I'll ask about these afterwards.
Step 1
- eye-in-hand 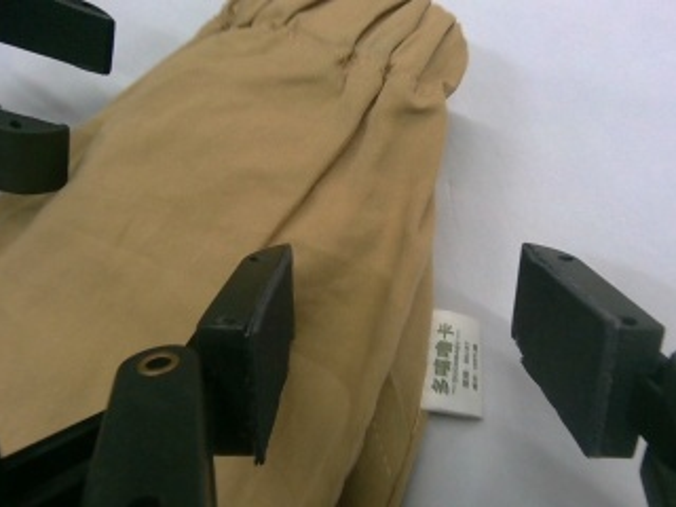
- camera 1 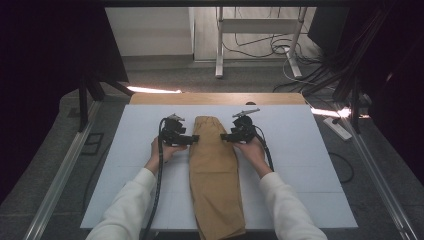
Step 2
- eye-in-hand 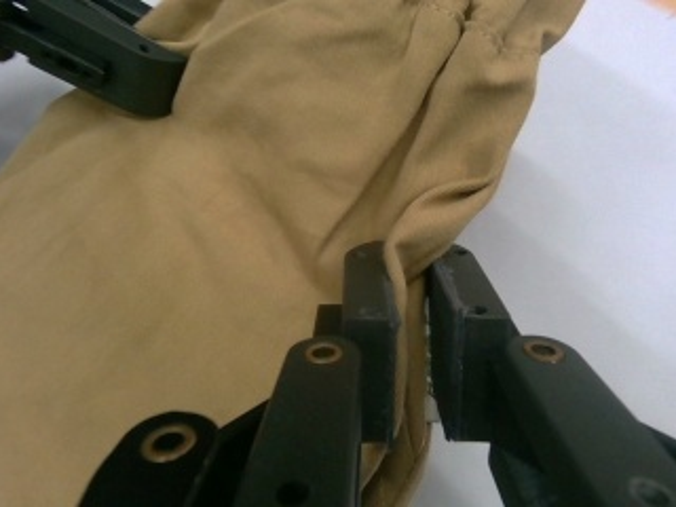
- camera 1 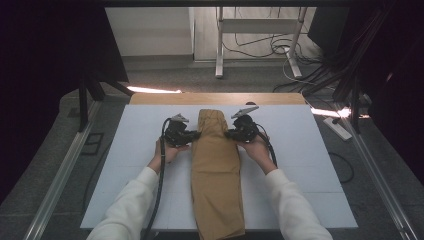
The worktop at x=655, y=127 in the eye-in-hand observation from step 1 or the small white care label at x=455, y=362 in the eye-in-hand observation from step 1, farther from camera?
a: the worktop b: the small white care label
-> a: the worktop
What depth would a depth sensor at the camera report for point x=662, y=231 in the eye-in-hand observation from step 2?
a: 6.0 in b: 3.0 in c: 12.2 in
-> a: 6.0 in
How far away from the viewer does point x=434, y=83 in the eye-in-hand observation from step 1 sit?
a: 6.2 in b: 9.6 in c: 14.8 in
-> a: 6.2 in
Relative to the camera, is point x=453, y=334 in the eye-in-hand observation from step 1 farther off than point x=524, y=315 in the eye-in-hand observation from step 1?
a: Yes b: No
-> a: Yes
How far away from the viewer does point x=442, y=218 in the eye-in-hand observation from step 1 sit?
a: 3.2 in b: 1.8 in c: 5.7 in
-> c: 5.7 in
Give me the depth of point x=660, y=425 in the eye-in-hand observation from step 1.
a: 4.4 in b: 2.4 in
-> b: 2.4 in
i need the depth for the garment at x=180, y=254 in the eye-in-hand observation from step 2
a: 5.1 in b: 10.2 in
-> a: 5.1 in
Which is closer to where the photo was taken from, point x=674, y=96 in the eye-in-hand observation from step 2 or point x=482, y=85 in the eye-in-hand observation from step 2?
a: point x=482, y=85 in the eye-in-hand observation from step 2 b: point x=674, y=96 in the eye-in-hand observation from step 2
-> a: point x=482, y=85 in the eye-in-hand observation from step 2
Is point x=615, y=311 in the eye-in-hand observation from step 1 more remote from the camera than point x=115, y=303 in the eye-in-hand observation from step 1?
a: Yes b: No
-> b: No
